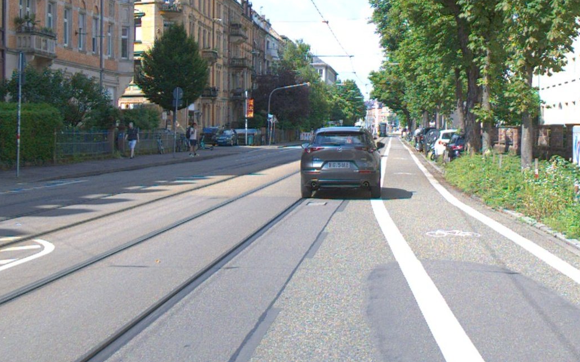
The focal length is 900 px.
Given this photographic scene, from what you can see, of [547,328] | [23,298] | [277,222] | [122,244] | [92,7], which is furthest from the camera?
[92,7]

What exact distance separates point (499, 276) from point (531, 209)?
22.4ft

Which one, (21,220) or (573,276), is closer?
(573,276)

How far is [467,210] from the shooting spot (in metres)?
17.0

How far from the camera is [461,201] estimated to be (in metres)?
19.5

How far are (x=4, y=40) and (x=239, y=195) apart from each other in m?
27.6

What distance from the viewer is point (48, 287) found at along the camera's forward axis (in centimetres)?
889

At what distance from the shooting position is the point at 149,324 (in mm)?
7385

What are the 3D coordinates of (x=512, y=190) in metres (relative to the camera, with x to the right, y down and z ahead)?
(4.47, 0.18, 18.13)

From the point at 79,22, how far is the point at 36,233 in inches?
1719

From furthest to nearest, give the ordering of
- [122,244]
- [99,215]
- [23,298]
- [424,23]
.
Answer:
[424,23]
[99,215]
[122,244]
[23,298]

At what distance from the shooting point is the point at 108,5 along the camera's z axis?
2355 inches

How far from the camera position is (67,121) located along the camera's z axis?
1451 inches

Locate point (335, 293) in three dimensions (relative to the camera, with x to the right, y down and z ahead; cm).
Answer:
(43, 99, 839)

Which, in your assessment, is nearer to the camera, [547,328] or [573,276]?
[547,328]

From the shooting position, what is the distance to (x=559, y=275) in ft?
31.7

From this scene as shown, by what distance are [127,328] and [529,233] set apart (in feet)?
26.4

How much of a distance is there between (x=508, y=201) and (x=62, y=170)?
18.8 metres

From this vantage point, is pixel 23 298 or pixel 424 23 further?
pixel 424 23

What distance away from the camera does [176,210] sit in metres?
17.2

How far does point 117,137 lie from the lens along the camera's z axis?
45.8m

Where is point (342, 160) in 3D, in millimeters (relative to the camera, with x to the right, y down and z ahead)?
(1118, -420, 19137)

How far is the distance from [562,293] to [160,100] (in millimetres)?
59864
